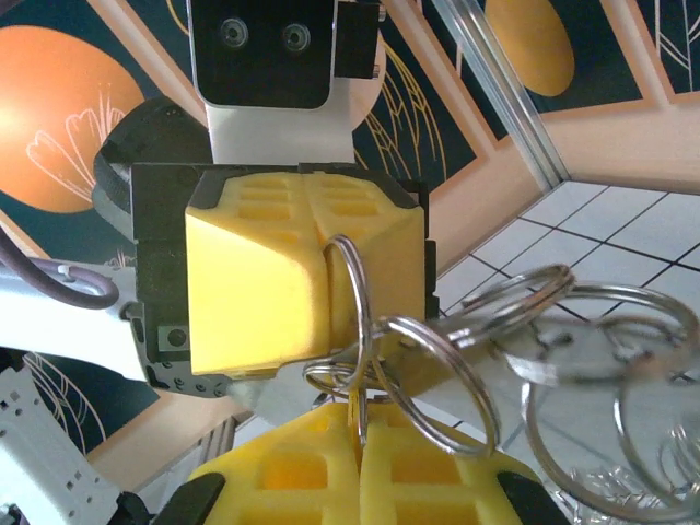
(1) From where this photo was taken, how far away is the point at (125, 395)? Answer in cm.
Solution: 76.0 cm
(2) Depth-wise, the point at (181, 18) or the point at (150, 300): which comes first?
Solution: the point at (150, 300)
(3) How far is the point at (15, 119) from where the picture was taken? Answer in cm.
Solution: 62.8 cm
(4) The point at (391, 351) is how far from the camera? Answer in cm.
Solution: 7.7 cm
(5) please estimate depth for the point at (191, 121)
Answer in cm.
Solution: 21.5 cm
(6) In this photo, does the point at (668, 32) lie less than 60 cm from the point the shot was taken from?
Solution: yes
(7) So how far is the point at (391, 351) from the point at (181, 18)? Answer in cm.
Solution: 71.3 cm
